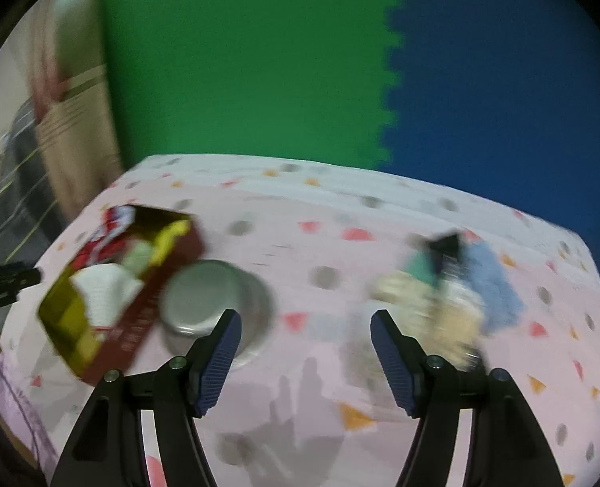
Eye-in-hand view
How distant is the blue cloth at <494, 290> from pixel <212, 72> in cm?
About 60.9cm

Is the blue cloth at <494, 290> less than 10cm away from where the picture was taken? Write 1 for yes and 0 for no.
0

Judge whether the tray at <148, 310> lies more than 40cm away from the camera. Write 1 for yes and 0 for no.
0

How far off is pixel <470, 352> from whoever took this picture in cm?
About 14.7cm

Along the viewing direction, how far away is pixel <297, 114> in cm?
About 41.8cm

